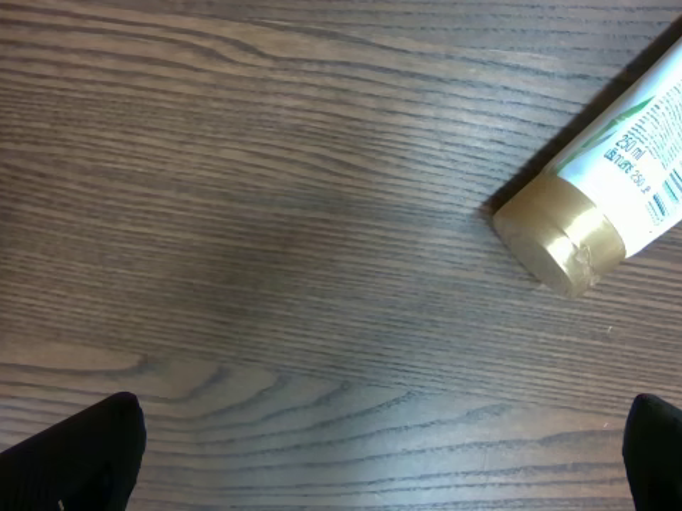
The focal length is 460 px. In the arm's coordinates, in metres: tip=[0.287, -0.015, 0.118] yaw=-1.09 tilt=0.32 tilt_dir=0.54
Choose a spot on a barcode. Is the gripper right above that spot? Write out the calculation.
Barcode: at (679, 183)
Going straight down, the gripper lands at: (380, 290)
Gap right in the picture ≈ 0.113 m
Gap up in the picture ≈ 0.052 m
Picture right, in the arm's axes = (cos(yaw), sin(yaw)) = (cos(-1.09), sin(-1.09)) = (0.462, -0.887)
Picture up, in the arm's axes = (-sin(yaw), cos(yaw)) = (0.887, 0.462)
Move = gap right × picture right + gap up × picture up = 0.113 × (0.462, -0.887) + 0.052 × (0.887, 0.462) = (0.098, -0.076) m
New position = tip + move = (0.287, -0.015) + (0.098, -0.076) = (0.385, -0.091) m
Length of the move = √(0.098² + (-0.076)²) = 0.124 m
Lined up (within 0.02 m)? 0.124 ≥ 0.02, so no
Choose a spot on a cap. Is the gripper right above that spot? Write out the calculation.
Cap: at (556, 232)
Going straight down, the gripper lands at: (380, 290)
Gap right in the picture ≈ 0.066 m
Gap up in the picture ≈ 0.033 m
Picture right, in the arm's axes = (cos(yaw), sin(yaw)) = (cos(-1.09), sin(-1.09)) = (0.462, -0.887)
Picture up, in the arm's axes = (-sin(yaw), cos(yaw)) = (0.887, 0.462)
Move = gap right × picture right + gap up × picture up = 0.066 × (0.462, -0.887) + 0.033 × (0.887, 0.462) = (0.060, -0.043) m
New position = tip + move = (0.287, -0.015) + (0.060, -0.043) = (0.347, -0.058) m
Length of the move = √(0.060² + (-0.043)²) = 0.074 m
Lined up (within 0.02 m)? 0.074 ≥ 0.02, so no
